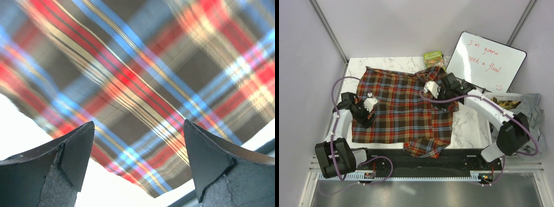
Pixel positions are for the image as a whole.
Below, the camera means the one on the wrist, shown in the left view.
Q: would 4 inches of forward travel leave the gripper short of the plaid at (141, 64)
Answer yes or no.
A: No
